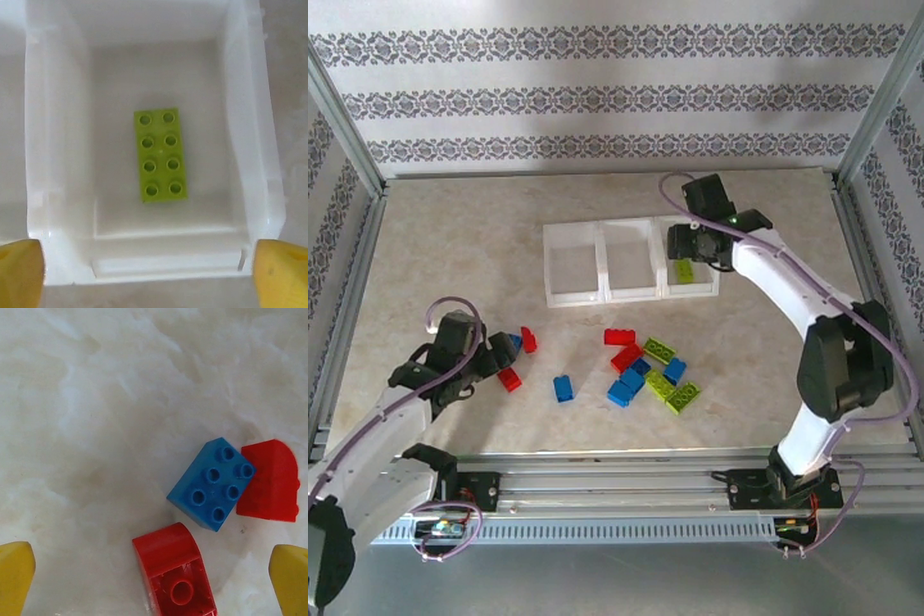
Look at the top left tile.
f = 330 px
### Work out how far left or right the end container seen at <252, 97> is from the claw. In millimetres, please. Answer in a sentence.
The horizontal offset in the image from the tool tip to the end container seen at <252, 97> is 55 millimetres to the right.

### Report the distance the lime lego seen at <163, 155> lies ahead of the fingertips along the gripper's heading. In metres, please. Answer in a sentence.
Looking down the gripper's axis, the fingertips are behind the lime lego seen at <163, 155> by 0.125 metres.

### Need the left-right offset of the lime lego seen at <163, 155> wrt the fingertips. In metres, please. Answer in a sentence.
Laterally, the lime lego seen at <163, 155> lies away from the gripper tips by 0.011 metres to the right.

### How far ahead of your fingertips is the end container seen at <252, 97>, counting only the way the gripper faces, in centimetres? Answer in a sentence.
The fingertips would come level with the end container seen at <252, 97> after a forward move of 9.4 centimetres.

